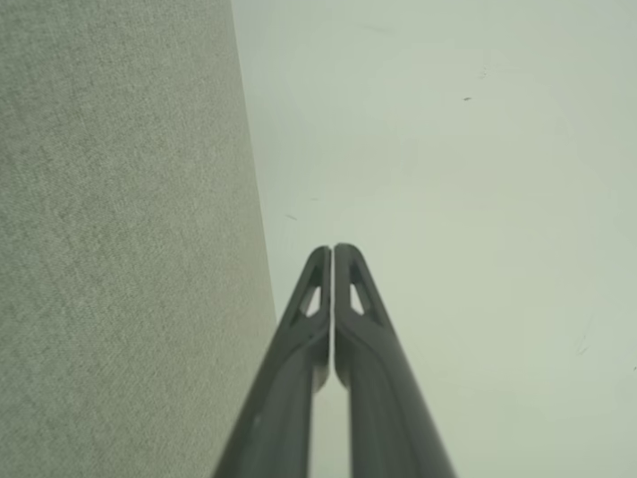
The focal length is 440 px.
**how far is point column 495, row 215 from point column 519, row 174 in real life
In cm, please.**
5.8cm

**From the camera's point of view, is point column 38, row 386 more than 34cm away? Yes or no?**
No

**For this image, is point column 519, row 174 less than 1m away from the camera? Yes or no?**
Yes

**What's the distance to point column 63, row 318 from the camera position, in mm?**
201mm

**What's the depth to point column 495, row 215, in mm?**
557mm

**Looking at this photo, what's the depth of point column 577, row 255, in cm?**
56.9cm

